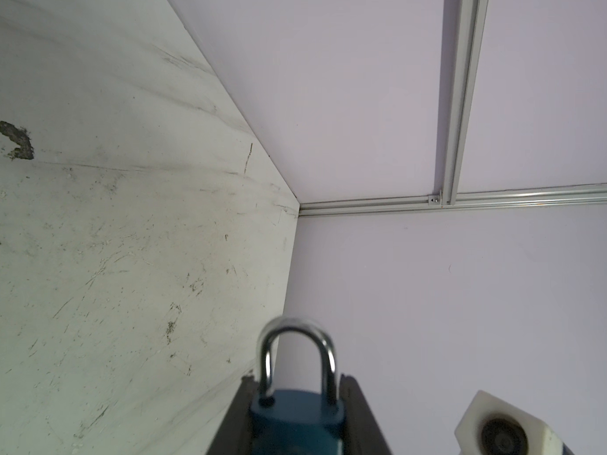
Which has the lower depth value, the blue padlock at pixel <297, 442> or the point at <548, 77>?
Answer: the blue padlock at pixel <297, 442>
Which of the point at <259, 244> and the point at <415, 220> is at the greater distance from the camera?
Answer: the point at <415, 220>
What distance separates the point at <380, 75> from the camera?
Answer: 490 mm
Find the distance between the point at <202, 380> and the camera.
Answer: 453 mm
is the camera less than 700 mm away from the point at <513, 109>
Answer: yes
